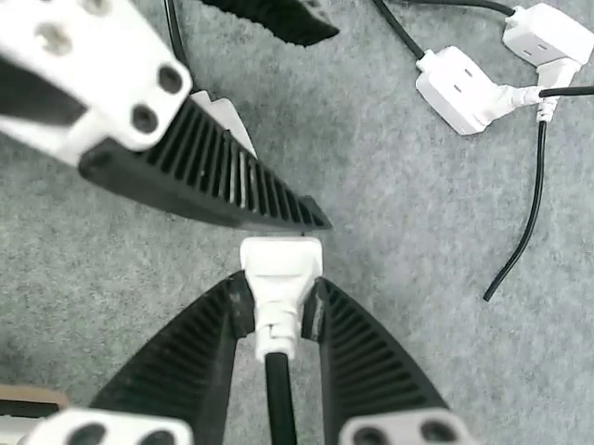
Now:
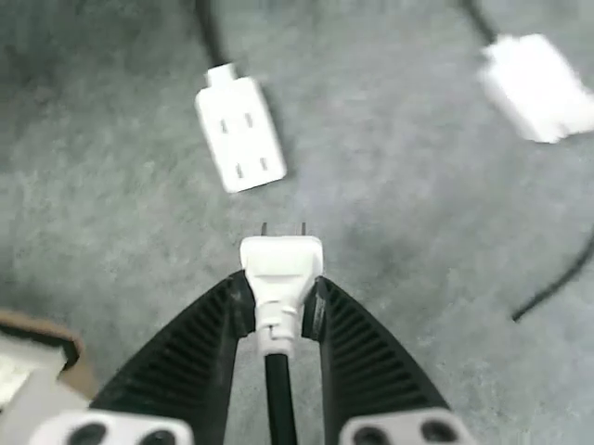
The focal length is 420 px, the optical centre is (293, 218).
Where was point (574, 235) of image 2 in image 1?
[515, 214]
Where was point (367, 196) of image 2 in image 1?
[340, 201]
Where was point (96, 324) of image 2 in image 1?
[88, 380]
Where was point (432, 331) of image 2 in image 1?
[419, 324]
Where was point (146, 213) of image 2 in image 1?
[133, 247]
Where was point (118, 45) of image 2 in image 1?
hidden
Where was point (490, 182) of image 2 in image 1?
[440, 175]
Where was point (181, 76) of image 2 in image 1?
hidden
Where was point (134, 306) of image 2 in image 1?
[127, 352]
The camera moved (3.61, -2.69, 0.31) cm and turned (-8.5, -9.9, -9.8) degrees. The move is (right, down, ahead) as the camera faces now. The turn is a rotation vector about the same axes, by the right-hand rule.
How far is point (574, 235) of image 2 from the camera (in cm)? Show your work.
Match in image 1: (515, 214)
Lens distortion: small
Corrected for the turn = (515, 214) rotated by (8.5, 9.9, 9.8) degrees = (622, 197)
Parallax in x = 622 - 574 = 48 px
Pixels from centre = 622 - 293 = 329 px
Depth = (focal length × move right - pixels from centre × move ahead) / parallax = (420 × 3.61 - 329 × 0.31) / 48 = (1516.2 - 101.99) / 48 = 1414.21 / 48 = 29.5 cm
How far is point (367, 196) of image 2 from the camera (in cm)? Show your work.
Match in image 1: (340, 201)
Lens distortion: small
Corrected for the turn = (340, 201) rotated by (8.5, 9.9, 9.8) degrees = (425, 151)
Parallax in x = 425 - 367 = 58 px
Pixels from centre = 425 - 293 = 132 px
Depth = (focal length × move right - pixels from centre × move ahead) / parallax = (420 × 3.61 - 132 × 0.31) / 58 = (1516.2 - 40.92) / 58 = 1475.28 / 58 = 25.4 cm
